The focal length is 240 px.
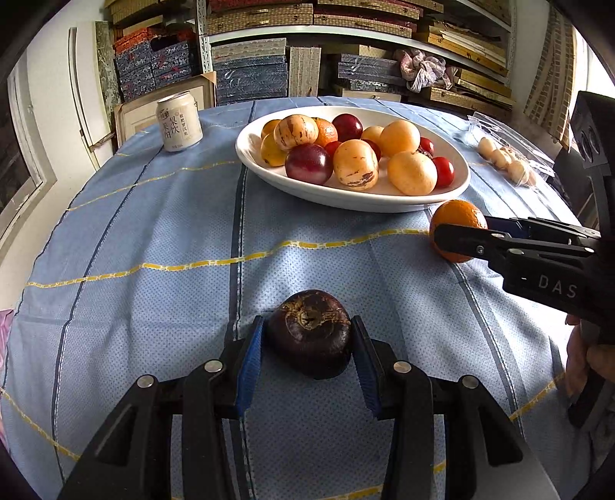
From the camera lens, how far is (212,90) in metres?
0.901

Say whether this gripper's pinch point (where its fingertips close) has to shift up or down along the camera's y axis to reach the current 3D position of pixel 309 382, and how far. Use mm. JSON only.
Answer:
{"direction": "down", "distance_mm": 27}

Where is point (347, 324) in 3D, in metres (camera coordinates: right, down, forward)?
(0.019, 0.031, 0.111)

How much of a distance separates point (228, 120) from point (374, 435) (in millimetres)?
515

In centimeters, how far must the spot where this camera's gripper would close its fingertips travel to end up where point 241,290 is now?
4.8

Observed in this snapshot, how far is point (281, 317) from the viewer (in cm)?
11.4

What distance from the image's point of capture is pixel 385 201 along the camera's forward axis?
15.0 centimetres

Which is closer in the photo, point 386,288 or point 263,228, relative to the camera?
point 386,288

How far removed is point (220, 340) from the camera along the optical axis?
12.3 cm

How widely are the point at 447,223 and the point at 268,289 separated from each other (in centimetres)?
13.0

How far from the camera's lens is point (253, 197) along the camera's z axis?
209mm

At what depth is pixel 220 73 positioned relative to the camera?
901mm

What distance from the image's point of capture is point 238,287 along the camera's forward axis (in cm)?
14.7

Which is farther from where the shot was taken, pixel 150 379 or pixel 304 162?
pixel 304 162

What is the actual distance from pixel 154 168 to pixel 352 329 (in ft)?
1.110

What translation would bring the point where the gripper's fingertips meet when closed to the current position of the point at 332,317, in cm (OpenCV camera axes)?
(1.2, -0.8, -1.9)

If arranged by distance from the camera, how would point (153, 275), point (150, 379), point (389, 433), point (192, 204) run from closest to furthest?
1. point (150, 379)
2. point (389, 433)
3. point (153, 275)
4. point (192, 204)

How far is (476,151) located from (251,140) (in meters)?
0.408

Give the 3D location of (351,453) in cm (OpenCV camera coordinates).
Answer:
(2.1, 9.3, 8.5)

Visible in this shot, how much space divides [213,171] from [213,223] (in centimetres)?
10.0

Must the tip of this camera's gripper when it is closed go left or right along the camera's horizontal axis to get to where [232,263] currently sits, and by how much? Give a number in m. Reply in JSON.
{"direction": "left", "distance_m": 0.053}

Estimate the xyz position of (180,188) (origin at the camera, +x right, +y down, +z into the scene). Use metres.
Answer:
(-0.143, -0.082, 0.228)

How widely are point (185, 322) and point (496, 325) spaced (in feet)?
0.692

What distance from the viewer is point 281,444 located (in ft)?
0.291

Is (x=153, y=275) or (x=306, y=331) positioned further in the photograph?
(x=153, y=275)

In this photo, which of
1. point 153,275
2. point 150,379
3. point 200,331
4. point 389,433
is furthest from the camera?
point 153,275

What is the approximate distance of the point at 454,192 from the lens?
0.161 meters
